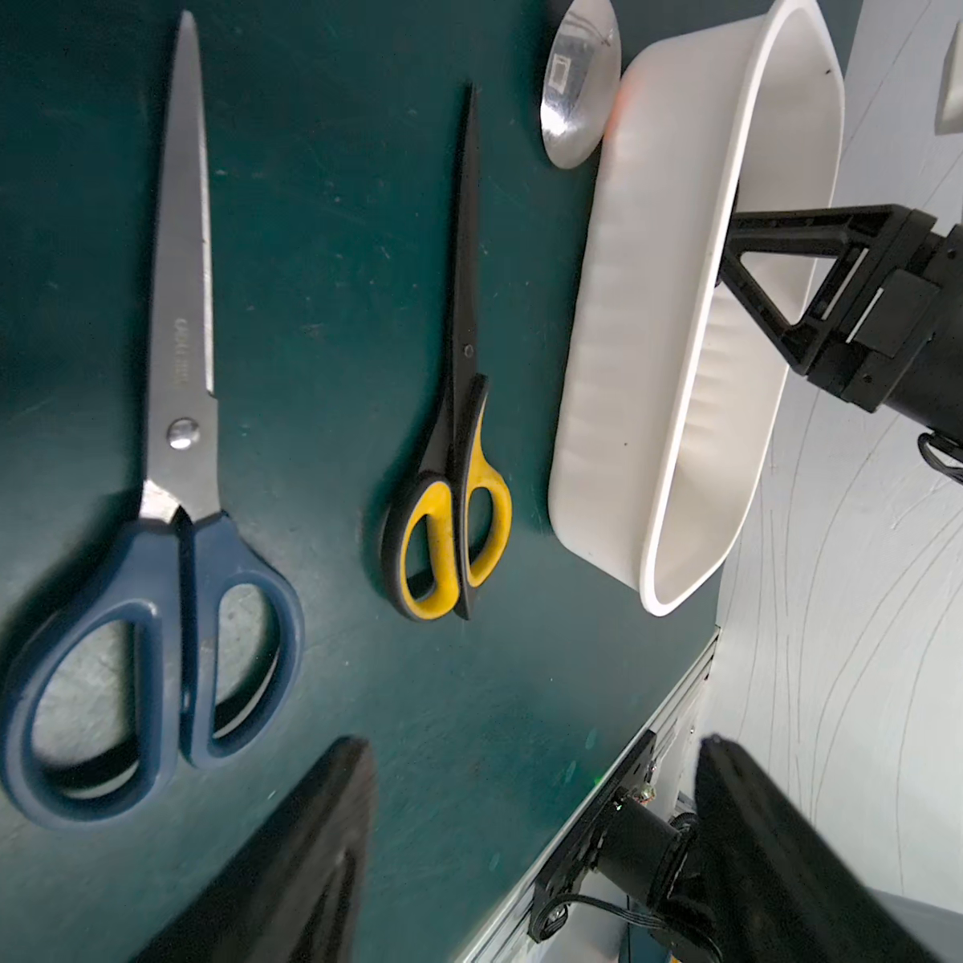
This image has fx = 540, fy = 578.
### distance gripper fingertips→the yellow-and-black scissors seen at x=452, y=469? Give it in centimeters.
Roughly 11.5 cm

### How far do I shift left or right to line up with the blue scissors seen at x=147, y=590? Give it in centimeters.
8.8 cm to the left

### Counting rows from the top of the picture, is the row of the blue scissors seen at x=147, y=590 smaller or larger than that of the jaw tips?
Smaller

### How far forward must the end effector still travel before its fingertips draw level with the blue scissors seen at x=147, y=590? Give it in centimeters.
Roughly 3.4 cm

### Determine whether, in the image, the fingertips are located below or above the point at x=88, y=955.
Above

